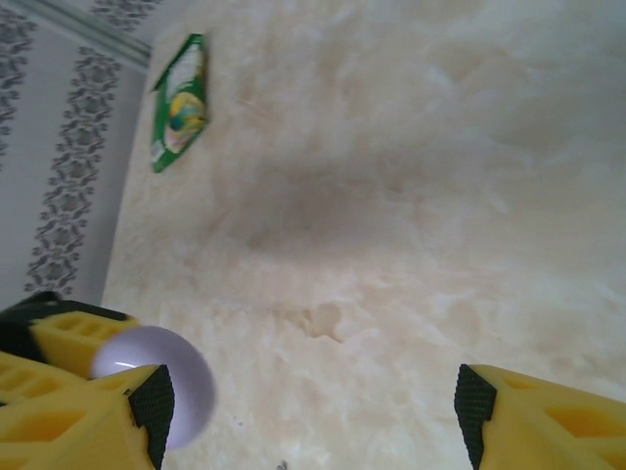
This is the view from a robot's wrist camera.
Prompt: The point at x=214, y=91 is how far from the camera?
Response: 483 mm.

Prompt: Tell me the distance from the viewpoint to the point at x=319, y=282.
Response: 293 mm.

Prompt: Report the point-to-point distance between the point at x=514, y=299 and the point at x=319, y=282.
Response: 139 mm.

Prompt: camera to the point at x=431, y=290 distance pls
Response: 227 mm.

Prompt: Depth of the point at x=126, y=104 from the viewer?
Response: 724 mm.

